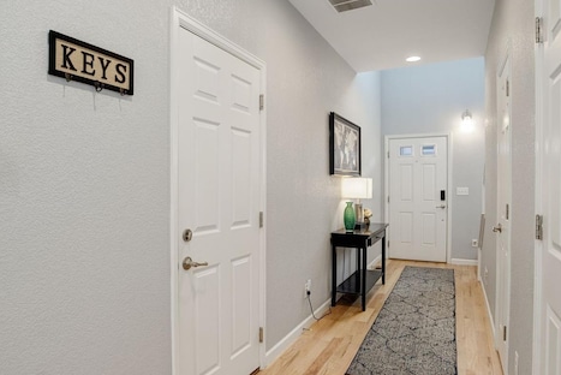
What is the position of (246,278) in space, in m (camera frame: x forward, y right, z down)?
(2.48, -0.22, 0.58)

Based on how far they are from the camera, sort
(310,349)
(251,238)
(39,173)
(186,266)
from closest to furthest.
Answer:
(39,173) → (186,266) → (251,238) → (310,349)

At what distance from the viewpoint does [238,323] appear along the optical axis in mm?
2388

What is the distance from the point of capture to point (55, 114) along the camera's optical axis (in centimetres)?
129

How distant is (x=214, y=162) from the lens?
7.06ft

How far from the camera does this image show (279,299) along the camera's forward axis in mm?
2904

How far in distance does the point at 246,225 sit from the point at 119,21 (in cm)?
138

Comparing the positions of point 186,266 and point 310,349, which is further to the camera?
point 310,349

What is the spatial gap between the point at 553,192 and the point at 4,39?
180 centimetres

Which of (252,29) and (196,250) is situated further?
(252,29)

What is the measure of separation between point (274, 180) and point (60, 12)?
176cm

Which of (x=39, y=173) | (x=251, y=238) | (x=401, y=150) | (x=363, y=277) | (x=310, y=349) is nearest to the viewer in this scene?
(x=39, y=173)

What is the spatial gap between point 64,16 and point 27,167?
54 cm

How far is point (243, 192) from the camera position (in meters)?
2.42

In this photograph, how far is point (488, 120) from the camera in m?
4.09

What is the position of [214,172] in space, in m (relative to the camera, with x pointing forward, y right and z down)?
(2.15, -0.37, -0.08)

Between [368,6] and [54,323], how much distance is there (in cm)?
305

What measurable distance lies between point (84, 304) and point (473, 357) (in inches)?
105

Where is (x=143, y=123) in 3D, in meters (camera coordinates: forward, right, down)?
(1.65, -0.59, -0.28)

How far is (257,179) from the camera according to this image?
8.47 feet

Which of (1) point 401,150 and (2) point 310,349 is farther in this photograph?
(1) point 401,150

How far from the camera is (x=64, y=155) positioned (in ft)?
4.32

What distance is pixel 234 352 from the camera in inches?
92.5
